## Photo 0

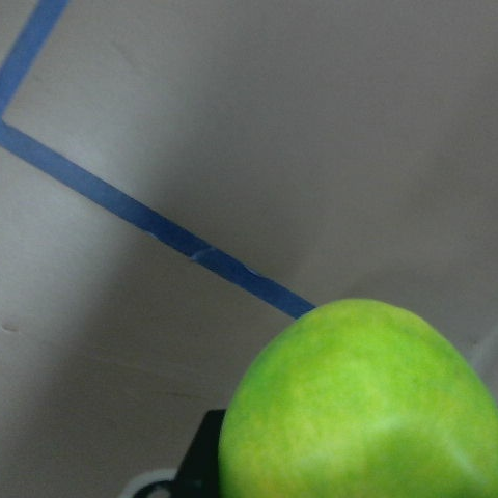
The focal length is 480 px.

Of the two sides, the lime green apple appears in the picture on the right.
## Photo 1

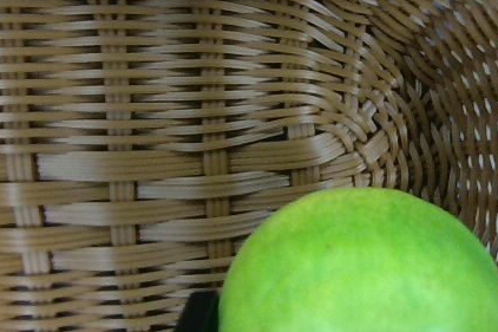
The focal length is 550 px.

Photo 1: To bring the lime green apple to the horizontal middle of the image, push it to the left.
